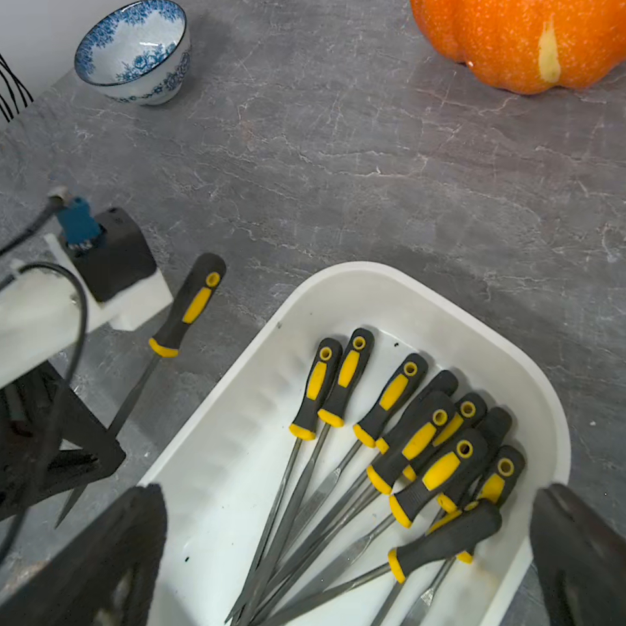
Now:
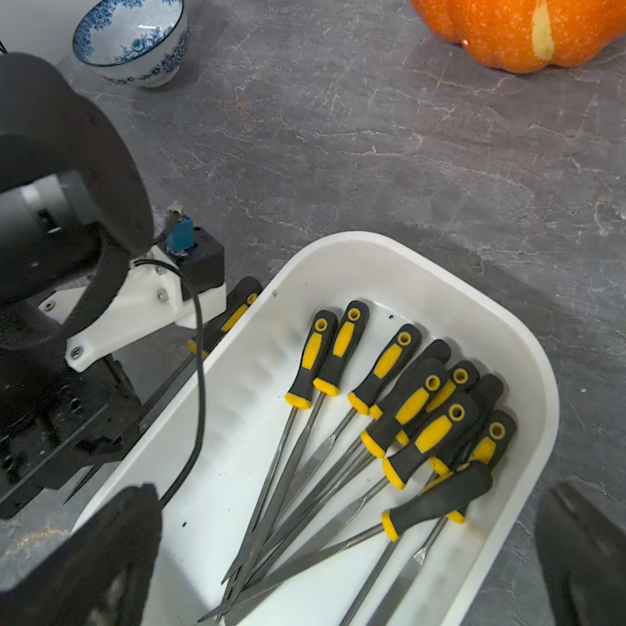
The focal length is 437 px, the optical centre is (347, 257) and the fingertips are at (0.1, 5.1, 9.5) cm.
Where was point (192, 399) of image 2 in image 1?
[199, 430]
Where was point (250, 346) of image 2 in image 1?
[255, 376]
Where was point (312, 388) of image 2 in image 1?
[316, 419]
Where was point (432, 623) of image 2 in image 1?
out of view
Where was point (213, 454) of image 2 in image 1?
[215, 486]
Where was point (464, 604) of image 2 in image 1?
out of view
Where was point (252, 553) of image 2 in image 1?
[256, 591]
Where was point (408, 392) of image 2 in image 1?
[415, 426]
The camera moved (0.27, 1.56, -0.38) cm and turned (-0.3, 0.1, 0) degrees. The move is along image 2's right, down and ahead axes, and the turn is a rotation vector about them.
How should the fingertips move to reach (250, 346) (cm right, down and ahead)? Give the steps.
In image 1: (255, 376)
Lens distortion: small
Corrected for the turn = (255, 376) rotated by (0.3, -0.1, 0) degrees = (254, 374)
Disparity in y = 374 - 346 = 28 px
Pixels from centre = 374 - 257 = 117 px
Depth = (focal length · move down - pixels from centre · move ahead) / disparity = (437 · 1.56 - 117 · (-0.38)) / 28 = (681.72 - (-44.46)) / 28 = 726.18 / 28 = 25.9 cm
Right of the camera ≈ -5.7 cm
Down from the camera ≈ 4.9 cm
From the fingertips = (right, down, depth) - fingertips = (-5.7, 4.9, 25.9) - (0.1, 5.1, 9.5) = (-5.8, -0.2, 16.4) cm
Between the fingers? no
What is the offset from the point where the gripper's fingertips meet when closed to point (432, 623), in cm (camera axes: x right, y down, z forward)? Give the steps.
In image 1: out of view, so can't triangulate
Depth ≈ 21.4 cm
Right of the camera ≈ 4.2 cm
Down from the camera ≈ 16.7 cm
From the fingertips = (right, down, depth) - fingertips = (4.2, 16.7, 21.4) - (0.1, 5.1, 9.5) = (4.1, 11.6, 11.9) cm
Between the fingers? no
